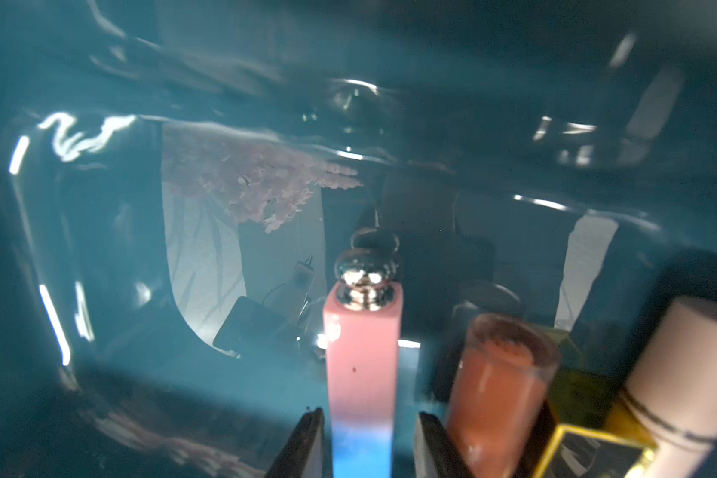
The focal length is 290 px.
Comparing the pale tube @ (696, 379) with the pink-and-blue lipstick, the object closer to the gripper's fingertips is the pink-and-blue lipstick.
The horizontal direction the red-brown tube @ (499, 392) must move in the image to reach the pale tube @ (696, 379) is right.
Since the pink-and-blue lipstick won't move, the gold-edged case @ (589, 455) must go to the left in the image to meet it.
Vertical direction in the photo, the gold-edged case @ (589, 455) to the pale tube @ (696, 379): up.
